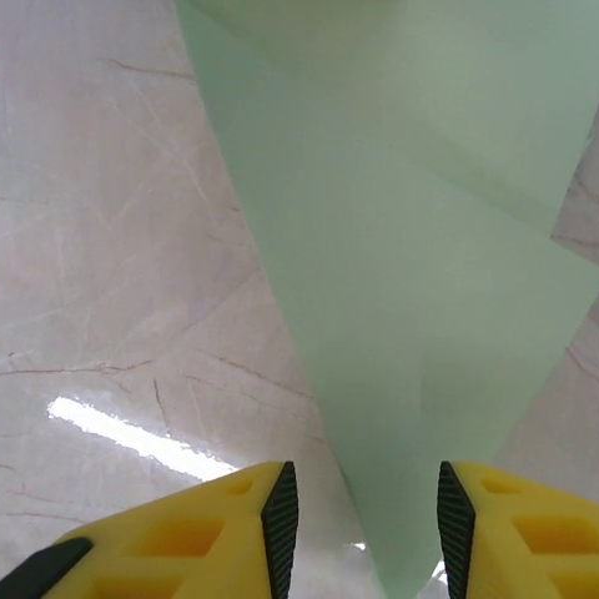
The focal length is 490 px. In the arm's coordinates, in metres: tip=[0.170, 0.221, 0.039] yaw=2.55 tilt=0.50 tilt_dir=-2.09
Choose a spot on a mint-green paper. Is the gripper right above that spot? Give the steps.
Mint-green paper: at (431, 306)
Where the gripper would land: (372, 444)
Error right in the image: about 0.016 m
Error up in the image: about 0.036 m
Image right, in the arm's axes = (cos(yaw), sin(yaw)) = (cos(2.55), sin(2.55)) = (-0.830, 0.558)
Image up, in the arm's axes = (-sin(yaw), cos(yaw)) = (-0.558, -0.830)
Move = error right * image right + error up * image up = 0.016 * (-0.830, 0.558) + 0.036 * (-0.558, -0.830) = (-0.033, -0.021) m
New position = tip + move = (0.170, 0.221) + (-0.033, -0.021) = (0.137, 0.200) m
Distance to move = sqrt((-0.033)^2 + (-0.021)^2) = 0.039 m
Lined up (within 0.02 m)? 0.039 >= 0.02, so no
